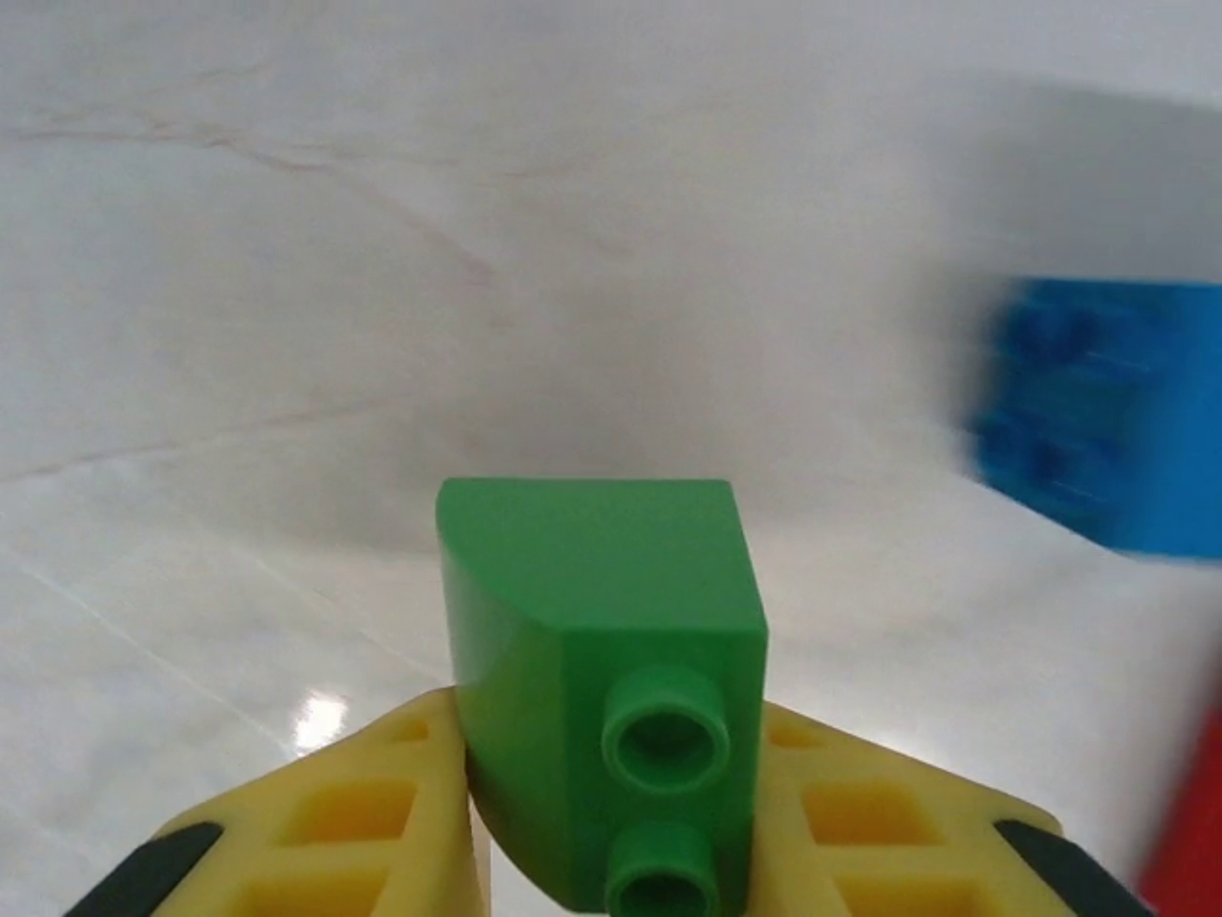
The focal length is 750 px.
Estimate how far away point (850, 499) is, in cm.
11.7
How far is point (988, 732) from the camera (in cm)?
12.9
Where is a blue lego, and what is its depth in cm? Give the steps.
Location: (1096, 430)
Opposite edges: (1096, 281), (1096, 541)
Apparent size = 541 - 281 = 260 px
True size ≈ 3.3 cm
Distance from the camera = focal length * true size / apparent size = 750 * 3.3 / 260 = 9.5 cm
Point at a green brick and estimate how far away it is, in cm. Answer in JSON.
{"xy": [608, 629], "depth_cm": 5.9}
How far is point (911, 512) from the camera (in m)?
0.118
